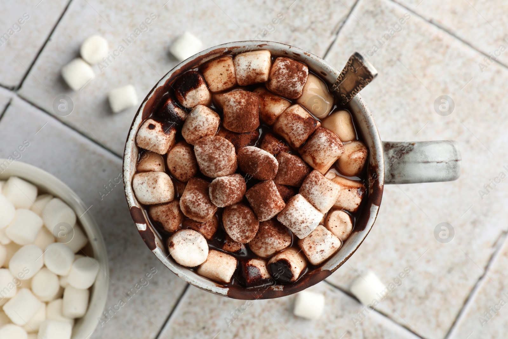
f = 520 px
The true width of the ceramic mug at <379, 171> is 8.5 centimeters.
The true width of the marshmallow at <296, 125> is 1.5 centimeters.
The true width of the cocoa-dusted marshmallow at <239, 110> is 1.6 centimeters.
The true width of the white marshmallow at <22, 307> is 1.2 centimeters.
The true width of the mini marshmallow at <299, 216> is 1.3 centimeters.
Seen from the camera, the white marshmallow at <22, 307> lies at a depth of 22.2 centimeters.
